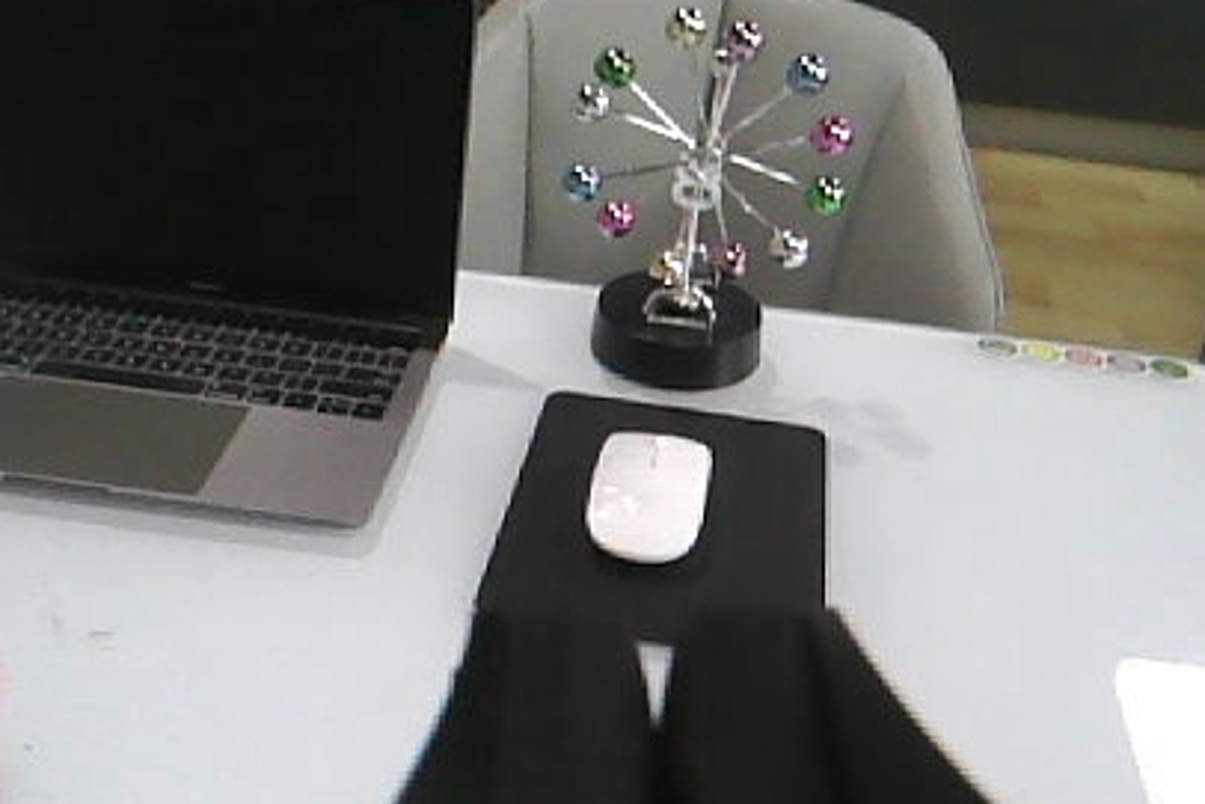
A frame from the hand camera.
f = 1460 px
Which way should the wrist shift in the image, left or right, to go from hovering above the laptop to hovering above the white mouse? right
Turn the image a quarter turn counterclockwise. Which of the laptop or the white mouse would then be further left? the laptop
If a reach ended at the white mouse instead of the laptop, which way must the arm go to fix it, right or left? left
